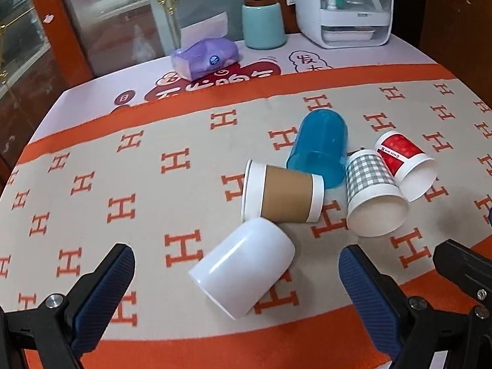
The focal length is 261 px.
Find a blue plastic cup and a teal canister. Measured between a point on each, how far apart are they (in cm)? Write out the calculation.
Blue plastic cup: pixel (320, 148), depth ≈ 28.4 cm
Teal canister: pixel (263, 23), depth ≈ 56.1 cm
Gap in the image plane ≈ 34.5 cm
Depth gap = 56.1 - 28.4 = 27.7 cm
Total distance = √(gap in the image plane² + depth gap²) = √(34.5² + 27.7²) = 44.2 cm
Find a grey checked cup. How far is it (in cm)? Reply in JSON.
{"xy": [373, 193], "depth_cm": 22.6}
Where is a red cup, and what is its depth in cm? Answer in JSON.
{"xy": [406, 160], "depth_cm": 25.2}
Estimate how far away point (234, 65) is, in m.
0.580
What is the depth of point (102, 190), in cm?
37.0
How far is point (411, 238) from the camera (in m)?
0.250
